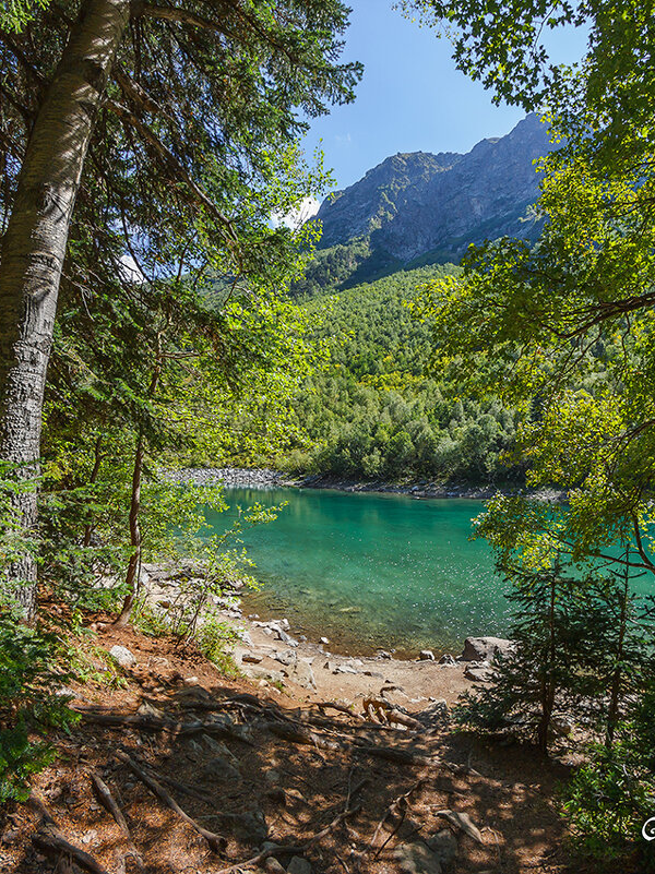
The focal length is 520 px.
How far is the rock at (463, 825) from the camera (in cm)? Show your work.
Edge pixels: (436, 811), (484, 843)
Real size ~ 43.3 cm
Size in pixels = sqrt((484 - 436)**2 + (843 - 811)**2) = 58 px
Depth = focal length * real size / size in pixels = 520 * 43.3 / 58 = 388.2 cm
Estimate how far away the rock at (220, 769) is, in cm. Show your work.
Edge pixels: (204, 773), (240, 773)
Real size ~ 26.0 cm
Size in pixels = 240 - 204 = 36 px
Depth = focal length * real size / size in pixels = 520 * 26.0 / 36 = 375.6 cm
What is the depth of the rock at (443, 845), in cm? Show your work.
Edge pixels: (435, 834), (454, 860)
Real size ~ 22.5 cm
Size in pixels = sqrt((454 - 435)**2 + (860 - 834)**2) = 32 px
Depth = focal length * real size / size in pixels = 520 * 22.5 / 32 = 365.6 cm
